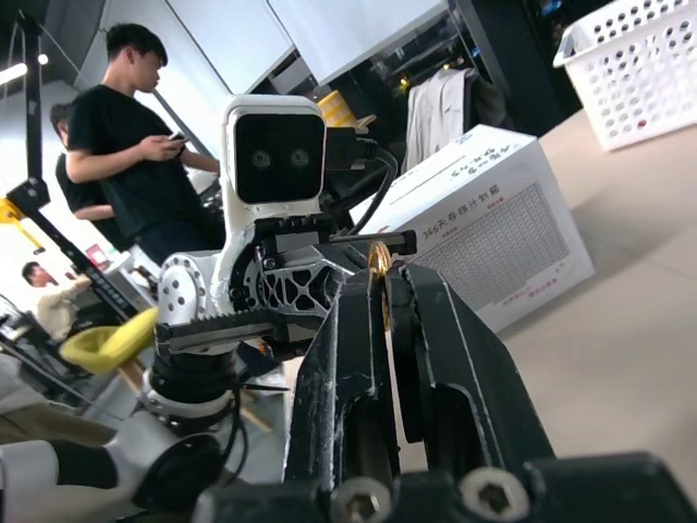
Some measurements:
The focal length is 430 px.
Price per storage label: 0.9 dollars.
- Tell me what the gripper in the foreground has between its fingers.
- It is holding a small, thin, gold-coloured round object.
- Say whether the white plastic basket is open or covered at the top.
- The white plastic basket is open at the top.
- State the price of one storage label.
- 0.9 dollars
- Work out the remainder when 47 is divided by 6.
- The remainder is 5, because 6 times 7 is 42 and 47 minus 42 is 5.
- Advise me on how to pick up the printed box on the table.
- Support it from both sides with a firm, even grip and avoid crushing its walls.
- At what distance from the camera does pixel (356,339) appear?
- 6.9 cm
- Quick one: depth of pixel (38,484)?
- 28.5 cm
